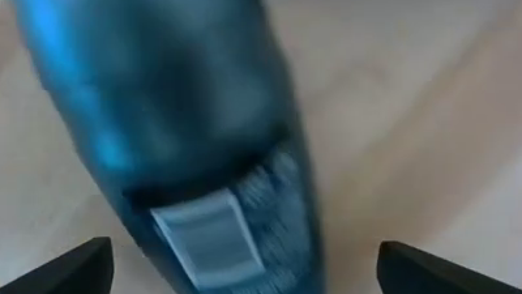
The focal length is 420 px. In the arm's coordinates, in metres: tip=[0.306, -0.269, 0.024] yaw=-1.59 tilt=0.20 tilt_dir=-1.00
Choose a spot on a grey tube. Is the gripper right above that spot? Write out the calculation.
Grey tube: at (178, 140)
Spot straight below the gripper: (247, 256)
Error right in the image ≈ -0.020 m
Error up in the image ≈ 0.035 m
Image right, in the arm's axes = (cos(yaw), sin(yaw)) = (cos(-1.59), sin(-1.59)) = (-0.019, -1.000)
Image up, in the arm's axes = (-sin(yaw), cos(yaw)) = (1.000, -0.019)
Move = error right × image right + error up × image up = -0.020 × (-0.019, -1.000) + 0.035 × (1.000, -0.019) = (0.035, 0.019) m
Target = tip + move = (0.306, -0.269) + (0.035, 0.019) = (0.341, -0.250) m
Distance to move = √(0.035² + 0.019²) = 0.040 m
Lined up (within 0.02 m)? 0.040 ≥ 0.02, so no
